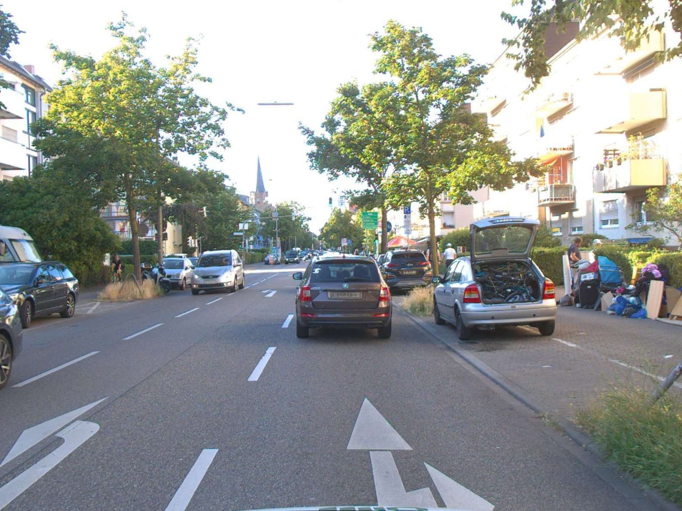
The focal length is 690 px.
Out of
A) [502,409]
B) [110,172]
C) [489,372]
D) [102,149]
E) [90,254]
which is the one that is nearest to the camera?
[502,409]

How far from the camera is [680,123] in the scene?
2828 cm

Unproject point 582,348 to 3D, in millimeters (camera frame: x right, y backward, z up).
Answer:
(3574, -10224, -1319)

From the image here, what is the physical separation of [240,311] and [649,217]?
10.7 meters

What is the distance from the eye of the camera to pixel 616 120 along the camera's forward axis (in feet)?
99.7

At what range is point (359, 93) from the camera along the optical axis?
1788 centimetres

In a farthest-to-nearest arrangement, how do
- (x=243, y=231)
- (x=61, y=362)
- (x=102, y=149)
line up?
1. (x=243, y=231)
2. (x=102, y=149)
3. (x=61, y=362)

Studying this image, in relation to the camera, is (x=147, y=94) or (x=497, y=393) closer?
(x=497, y=393)

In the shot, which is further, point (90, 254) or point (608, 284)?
point (90, 254)

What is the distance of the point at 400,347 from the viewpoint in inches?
437

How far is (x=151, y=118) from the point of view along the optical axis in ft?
86.4

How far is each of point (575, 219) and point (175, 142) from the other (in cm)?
2370

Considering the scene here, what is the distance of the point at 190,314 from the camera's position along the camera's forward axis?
17922 millimetres

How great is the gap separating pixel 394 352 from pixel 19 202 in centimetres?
2520

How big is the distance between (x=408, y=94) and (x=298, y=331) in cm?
820

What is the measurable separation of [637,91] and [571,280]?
14.2 meters

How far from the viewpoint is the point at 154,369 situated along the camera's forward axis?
29.7 ft

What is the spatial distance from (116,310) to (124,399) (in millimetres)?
14362

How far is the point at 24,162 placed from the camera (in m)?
39.0

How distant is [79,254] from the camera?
31276mm

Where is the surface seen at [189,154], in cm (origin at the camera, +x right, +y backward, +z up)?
(-639, -2905, 407)

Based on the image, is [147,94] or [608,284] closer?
[608,284]

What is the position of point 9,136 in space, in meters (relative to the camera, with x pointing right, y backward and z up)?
(-19.63, -40.57, 6.71)
